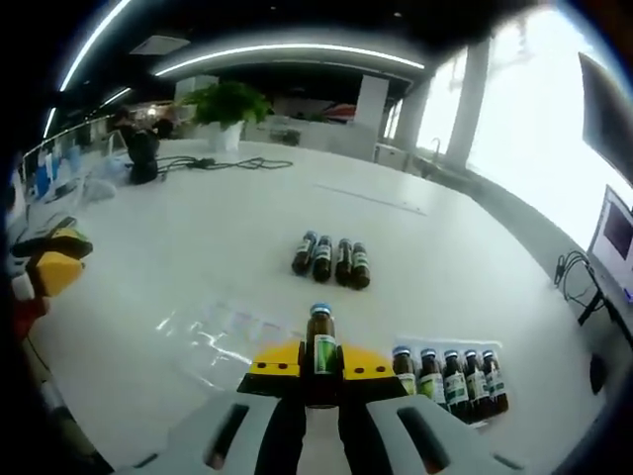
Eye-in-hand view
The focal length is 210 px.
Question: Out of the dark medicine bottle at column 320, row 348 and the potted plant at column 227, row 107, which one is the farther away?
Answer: The potted plant

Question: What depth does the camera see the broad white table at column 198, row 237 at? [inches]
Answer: Roughly 9.5in

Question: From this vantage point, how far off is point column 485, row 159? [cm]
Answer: Roughly 136.1cm

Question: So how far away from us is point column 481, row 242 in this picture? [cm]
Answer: Roughly 42.5cm

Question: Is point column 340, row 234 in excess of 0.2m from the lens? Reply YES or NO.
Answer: YES

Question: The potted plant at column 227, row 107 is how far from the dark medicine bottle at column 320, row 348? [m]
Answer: Roughly 0.834m

